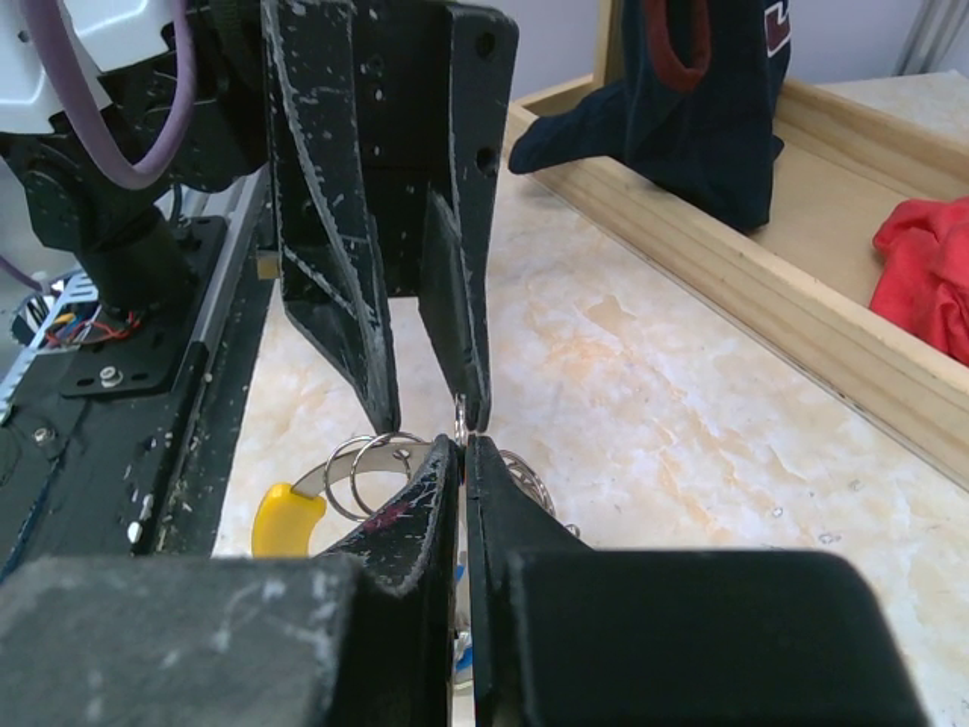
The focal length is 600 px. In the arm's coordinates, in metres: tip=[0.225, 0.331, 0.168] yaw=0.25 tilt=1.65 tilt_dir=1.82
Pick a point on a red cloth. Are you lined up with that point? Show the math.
Red cloth: pixel (924, 241)
Spot straight below the gripper: (484, 663)
Offset right in the image ≈ 0.285 m
Offset up in the image ≈ 0.230 m
Image right, in the arm's axes = (cos(yaw), sin(yaw)) = (cos(0.25), sin(0.25)) = (0.969, 0.247)
Image up, in the arm's axes = (-sin(yaw), cos(yaw)) = (-0.247, 0.969)
Move = offset right × image right + offset up × image up = 0.285 × (0.969, 0.247) + 0.230 × (-0.247, 0.969) = (0.219, 0.293) m
New position = tip + move = (0.225, 0.331) + (0.219, 0.293) = (0.444, 0.624) m
Distance to move = √(0.219² + 0.293²) = 0.366 m
Lined up (within 0.02 m)? 0.366 ≥ 0.02, so no
